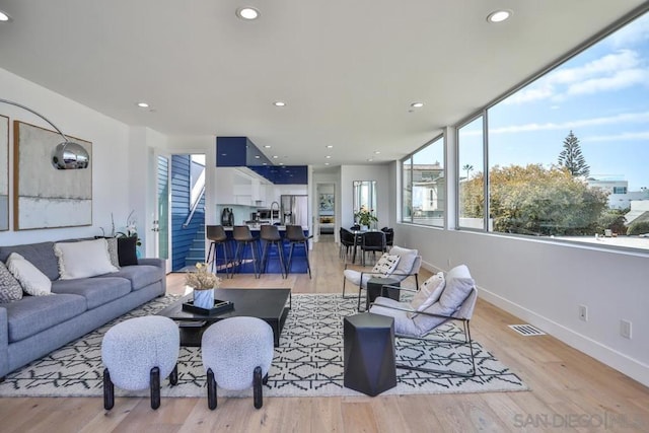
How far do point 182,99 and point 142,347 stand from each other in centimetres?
337

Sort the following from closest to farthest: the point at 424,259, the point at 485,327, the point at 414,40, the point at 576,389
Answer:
the point at 576,389 → the point at 414,40 → the point at 485,327 → the point at 424,259

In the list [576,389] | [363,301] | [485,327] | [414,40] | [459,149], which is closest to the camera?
[576,389]

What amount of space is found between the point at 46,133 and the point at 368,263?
6168mm

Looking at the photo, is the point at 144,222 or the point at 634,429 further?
the point at 144,222

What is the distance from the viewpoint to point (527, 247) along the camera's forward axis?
3621mm

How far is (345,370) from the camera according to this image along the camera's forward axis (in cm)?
231

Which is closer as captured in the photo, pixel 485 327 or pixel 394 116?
pixel 485 327

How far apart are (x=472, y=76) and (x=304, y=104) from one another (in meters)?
2.14

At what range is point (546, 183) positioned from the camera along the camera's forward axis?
357 cm

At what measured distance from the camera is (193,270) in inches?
273

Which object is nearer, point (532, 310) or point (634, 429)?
point (634, 429)

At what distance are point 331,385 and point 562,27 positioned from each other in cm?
339

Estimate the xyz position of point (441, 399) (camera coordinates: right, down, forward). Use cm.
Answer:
(78, 122, 218)

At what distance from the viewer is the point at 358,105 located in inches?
181

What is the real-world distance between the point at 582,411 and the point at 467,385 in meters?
0.66

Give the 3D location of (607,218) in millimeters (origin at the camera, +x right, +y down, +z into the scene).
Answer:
(2491, 18, 2857)

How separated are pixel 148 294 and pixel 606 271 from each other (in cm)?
494

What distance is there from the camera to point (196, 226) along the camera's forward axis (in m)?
7.91

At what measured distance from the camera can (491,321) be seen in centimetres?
364

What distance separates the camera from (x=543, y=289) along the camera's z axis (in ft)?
11.1

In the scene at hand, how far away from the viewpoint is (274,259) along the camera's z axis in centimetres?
650

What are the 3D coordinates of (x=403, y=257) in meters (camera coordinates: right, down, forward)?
(1.00, 0.52, 4.15)
